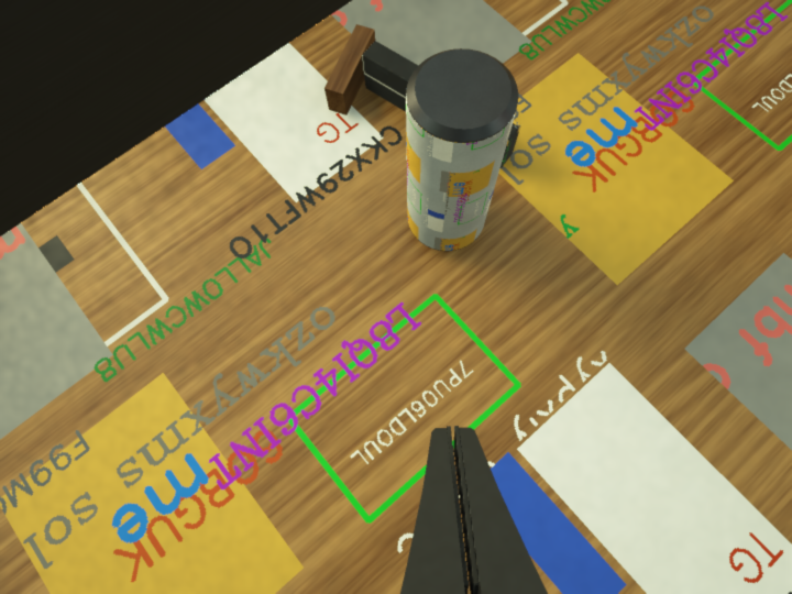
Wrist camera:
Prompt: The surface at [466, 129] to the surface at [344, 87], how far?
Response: 17.3 cm

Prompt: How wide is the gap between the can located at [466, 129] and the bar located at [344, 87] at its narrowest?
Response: 8.5 cm

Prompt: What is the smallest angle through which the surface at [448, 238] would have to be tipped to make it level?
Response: 90 degrees

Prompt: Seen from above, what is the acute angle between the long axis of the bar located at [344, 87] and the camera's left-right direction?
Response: 69 degrees

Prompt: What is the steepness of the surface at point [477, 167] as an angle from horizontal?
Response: 90 degrees

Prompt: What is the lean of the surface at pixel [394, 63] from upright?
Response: 90 degrees

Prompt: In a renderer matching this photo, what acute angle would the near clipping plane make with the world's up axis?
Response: 71 degrees

